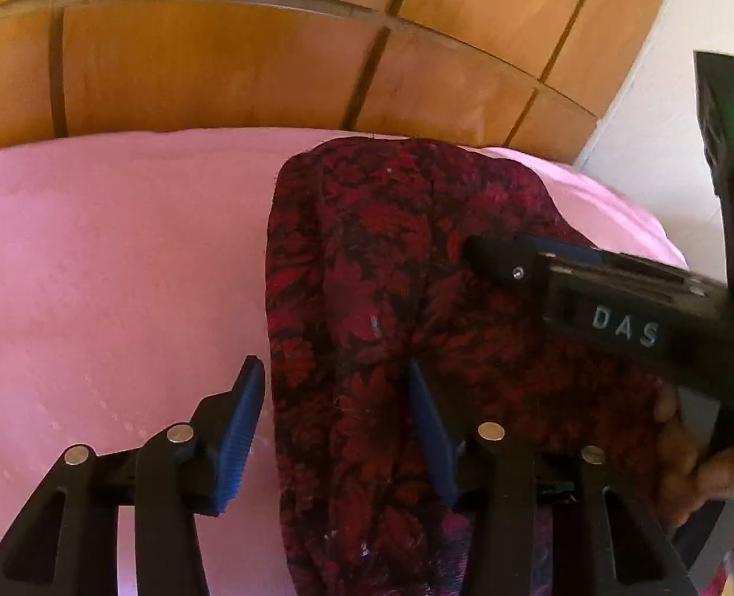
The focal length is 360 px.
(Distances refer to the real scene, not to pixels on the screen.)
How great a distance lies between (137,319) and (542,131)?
743 millimetres

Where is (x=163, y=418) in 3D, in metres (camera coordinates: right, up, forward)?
(-0.089, -0.055, 0.135)

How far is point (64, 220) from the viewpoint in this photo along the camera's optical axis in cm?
17.8

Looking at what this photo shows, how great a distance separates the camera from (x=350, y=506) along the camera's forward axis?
0.091m

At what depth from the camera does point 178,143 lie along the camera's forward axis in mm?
278

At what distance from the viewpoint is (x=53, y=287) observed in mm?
148

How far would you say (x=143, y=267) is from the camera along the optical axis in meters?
0.182

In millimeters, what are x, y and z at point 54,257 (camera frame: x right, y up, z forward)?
(-191, 22, 159)

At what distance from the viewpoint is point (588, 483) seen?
0.209 feet

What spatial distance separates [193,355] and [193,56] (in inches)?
11.85

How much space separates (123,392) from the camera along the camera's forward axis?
0.135m

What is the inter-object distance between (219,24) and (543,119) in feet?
1.954

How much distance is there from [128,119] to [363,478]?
0.394 meters

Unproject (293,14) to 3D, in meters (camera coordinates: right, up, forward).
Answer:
(-0.068, 0.286, 0.276)

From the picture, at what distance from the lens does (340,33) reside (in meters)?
0.316

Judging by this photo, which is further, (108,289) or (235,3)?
(235,3)

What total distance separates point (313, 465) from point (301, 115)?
0.397 m

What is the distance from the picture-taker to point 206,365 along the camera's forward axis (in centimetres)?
16.0

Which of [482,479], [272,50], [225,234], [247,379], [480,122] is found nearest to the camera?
[482,479]

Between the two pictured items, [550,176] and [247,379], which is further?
[550,176]

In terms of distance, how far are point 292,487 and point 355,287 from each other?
0.227 ft

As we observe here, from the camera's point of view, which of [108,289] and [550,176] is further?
[550,176]

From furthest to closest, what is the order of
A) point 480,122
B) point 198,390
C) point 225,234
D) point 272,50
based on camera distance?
1. point 480,122
2. point 272,50
3. point 225,234
4. point 198,390
